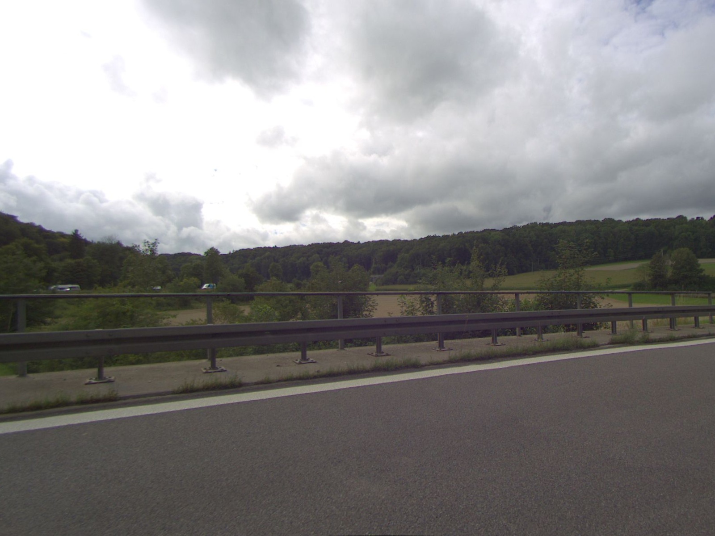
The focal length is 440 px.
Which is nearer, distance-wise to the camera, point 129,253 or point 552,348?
point 552,348

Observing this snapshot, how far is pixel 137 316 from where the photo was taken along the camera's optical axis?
101 feet

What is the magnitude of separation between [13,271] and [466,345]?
66478 mm

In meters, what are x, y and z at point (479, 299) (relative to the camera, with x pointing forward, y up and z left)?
(16.31, -1.15, -4.62)

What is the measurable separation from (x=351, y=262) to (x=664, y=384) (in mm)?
14280

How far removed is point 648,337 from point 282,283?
1673 cm

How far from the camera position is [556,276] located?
48.0 ft

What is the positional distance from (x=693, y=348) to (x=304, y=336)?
752cm

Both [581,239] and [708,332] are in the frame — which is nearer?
[708,332]

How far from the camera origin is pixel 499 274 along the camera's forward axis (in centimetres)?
1597

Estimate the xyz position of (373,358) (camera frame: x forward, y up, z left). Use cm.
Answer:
(690, -136, -27)

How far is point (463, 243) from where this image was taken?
53.8 ft

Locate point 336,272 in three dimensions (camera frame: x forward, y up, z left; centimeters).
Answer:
(1914, -20, 86)

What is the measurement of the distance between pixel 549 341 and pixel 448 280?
5917 millimetres

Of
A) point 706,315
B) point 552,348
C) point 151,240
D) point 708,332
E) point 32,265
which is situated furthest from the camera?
point 32,265

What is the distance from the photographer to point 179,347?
5710mm

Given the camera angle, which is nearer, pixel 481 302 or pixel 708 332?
pixel 708 332

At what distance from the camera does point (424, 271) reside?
1524 cm

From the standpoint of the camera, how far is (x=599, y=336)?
9.25 metres

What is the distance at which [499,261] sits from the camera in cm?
1593

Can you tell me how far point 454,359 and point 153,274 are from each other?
30.4 metres

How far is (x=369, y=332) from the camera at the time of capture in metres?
7.07

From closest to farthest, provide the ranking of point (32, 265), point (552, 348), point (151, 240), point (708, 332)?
point (552, 348)
point (708, 332)
point (151, 240)
point (32, 265)
